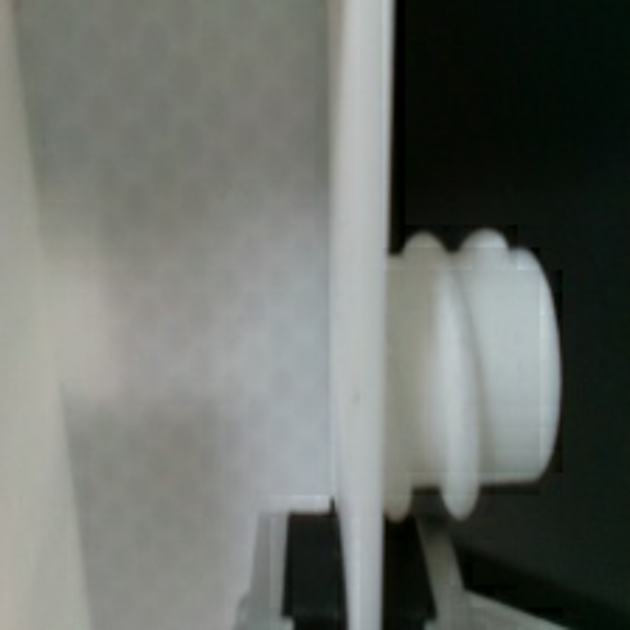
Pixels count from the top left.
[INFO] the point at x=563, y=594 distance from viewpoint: 0.118m
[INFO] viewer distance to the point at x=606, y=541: 0.115m
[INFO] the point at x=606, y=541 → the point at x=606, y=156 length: 0.057m
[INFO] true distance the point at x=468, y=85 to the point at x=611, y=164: 0.034m
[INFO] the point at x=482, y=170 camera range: 0.099m
